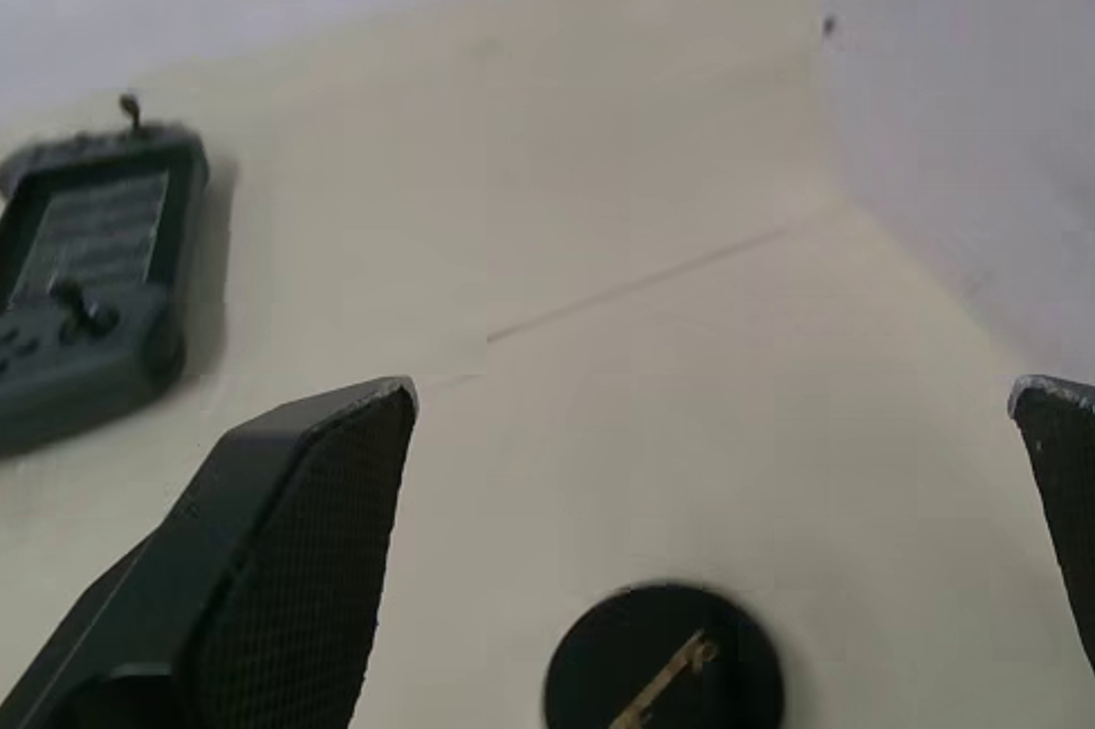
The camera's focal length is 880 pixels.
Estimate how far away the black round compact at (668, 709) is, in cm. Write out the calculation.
True size ≈ 5.1 cm
Edges: (544, 709), (784, 709)
Size in the image = 784 - 544 = 240 px
Distance from the camera = focal length · true size / size in the image = 880 · 5.1 / 240 = 18.7 cm
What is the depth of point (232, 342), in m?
0.357
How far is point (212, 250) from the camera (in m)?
0.413
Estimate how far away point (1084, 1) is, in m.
0.195
